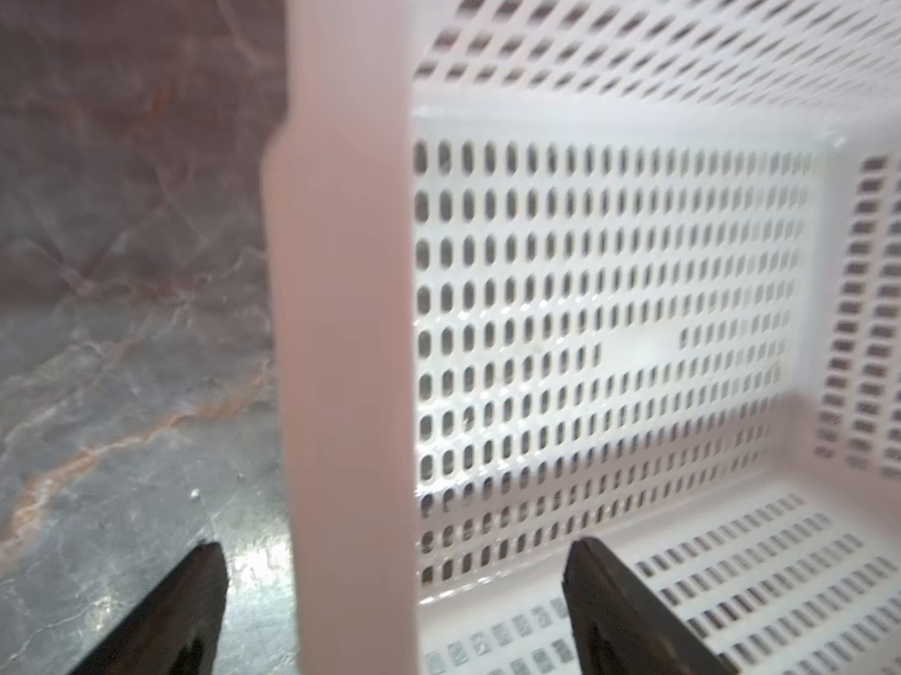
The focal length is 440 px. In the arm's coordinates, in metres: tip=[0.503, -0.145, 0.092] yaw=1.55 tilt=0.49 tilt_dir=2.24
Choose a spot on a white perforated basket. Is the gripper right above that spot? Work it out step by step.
White perforated basket: pixel (649, 189)
Where the gripper would land: (321, 427)
Gap right in the image ≈ 0.146 m
Gap up in the image ≈ 0.082 m
Image right, in the arm's axes = (cos(yaw), sin(yaw)) = (cos(1.55), sin(1.55)) = (0.021, 1.000)
Image up, in the arm's axes = (-sin(yaw), cos(yaw)) = (-1.000, 0.021)
Move = gap right × image right + gap up × image up = 0.146 × (0.021, 1.000) + 0.082 × (-1.000, 0.021) = (-0.079, 0.148) m
Goal = tip + move = (0.503, -0.145) + (-0.079, 0.148) = (0.424, 0.003) m
Length of the move = √((-0.079)² + 0.148²) = 0.168 m
Lined up (within 0.02 m)? 0.168 ≥ 0.02, so no
